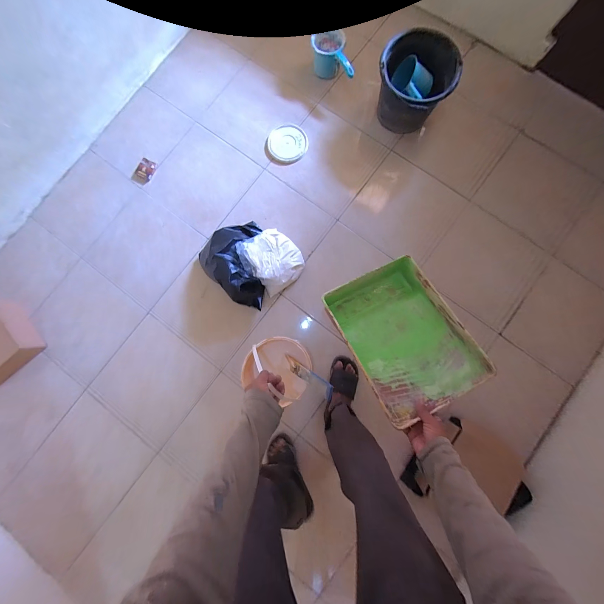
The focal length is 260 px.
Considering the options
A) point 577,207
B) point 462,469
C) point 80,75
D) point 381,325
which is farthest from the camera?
point 577,207

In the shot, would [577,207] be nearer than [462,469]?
No

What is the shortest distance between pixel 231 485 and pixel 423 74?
4.770 ft

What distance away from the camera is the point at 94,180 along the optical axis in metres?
1.209

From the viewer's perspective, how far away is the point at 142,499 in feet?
3.308

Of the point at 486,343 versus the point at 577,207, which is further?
the point at 577,207

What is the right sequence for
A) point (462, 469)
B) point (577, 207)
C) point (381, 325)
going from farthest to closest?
point (577, 207)
point (381, 325)
point (462, 469)

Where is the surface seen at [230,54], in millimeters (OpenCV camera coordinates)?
(-336, -1168, 1206)

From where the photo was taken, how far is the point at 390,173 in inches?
44.64

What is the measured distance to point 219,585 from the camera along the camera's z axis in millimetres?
287

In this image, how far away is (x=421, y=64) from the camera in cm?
101.0

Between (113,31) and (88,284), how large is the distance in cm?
102.7

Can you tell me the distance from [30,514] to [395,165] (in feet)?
7.095

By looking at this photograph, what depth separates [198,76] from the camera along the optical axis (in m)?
1.217

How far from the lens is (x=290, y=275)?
1036 millimetres

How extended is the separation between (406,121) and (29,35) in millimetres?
1441

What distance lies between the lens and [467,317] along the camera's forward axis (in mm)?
1095

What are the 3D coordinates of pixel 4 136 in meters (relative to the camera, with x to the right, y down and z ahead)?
(-1.157, -0.642, 0.995)

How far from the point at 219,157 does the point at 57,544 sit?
5.733ft

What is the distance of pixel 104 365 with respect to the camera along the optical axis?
110.9cm

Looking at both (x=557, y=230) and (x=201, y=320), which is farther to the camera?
(x=557, y=230)

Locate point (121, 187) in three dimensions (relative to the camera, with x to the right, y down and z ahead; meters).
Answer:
(-0.843, -0.537, 1.194)

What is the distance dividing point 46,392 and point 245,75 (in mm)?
1687
